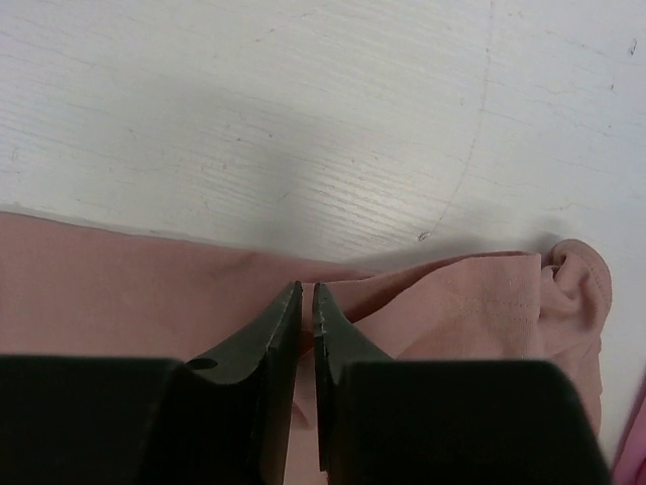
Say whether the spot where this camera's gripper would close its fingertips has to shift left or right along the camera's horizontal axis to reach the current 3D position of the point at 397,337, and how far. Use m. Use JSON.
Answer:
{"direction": "right", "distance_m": 0.038}

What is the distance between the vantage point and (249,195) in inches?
6.90

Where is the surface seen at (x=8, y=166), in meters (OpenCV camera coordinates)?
(-0.131, -0.034, 0.163)

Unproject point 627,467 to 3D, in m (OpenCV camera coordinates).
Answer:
(0.166, 0.119, 0.214)

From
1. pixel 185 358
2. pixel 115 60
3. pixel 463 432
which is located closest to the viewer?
pixel 463 432

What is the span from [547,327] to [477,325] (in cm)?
3.0

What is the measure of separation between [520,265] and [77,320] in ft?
0.63

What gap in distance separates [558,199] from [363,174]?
0.10 m

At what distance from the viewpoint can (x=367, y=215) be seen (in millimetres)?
182

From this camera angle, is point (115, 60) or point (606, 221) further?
point (606, 221)

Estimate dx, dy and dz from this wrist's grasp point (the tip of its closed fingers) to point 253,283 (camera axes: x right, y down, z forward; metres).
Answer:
(-0.025, -0.001, 0.030)

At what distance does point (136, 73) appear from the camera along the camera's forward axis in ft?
0.53

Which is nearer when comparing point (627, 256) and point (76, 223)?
point (76, 223)

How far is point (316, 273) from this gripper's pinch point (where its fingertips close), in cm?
3.2

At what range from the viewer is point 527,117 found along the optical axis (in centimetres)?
18.2

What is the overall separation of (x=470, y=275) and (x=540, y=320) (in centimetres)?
3.6

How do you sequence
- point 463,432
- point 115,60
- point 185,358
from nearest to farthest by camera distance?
point 463,432 → point 115,60 → point 185,358

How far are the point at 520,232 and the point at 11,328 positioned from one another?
23.8 cm

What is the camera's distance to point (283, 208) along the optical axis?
178mm

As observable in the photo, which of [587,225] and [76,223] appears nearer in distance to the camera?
[76,223]

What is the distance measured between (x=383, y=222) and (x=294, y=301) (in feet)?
0.25

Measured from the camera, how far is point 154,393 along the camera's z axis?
32mm

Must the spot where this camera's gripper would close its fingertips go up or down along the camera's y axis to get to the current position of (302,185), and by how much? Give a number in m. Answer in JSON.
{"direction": "up", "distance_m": 0.045}

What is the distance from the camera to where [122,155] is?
0.17 m

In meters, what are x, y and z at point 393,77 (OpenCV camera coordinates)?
(0.031, -0.075, 0.173)

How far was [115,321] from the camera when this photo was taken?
176 millimetres

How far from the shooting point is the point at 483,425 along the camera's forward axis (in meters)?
0.03
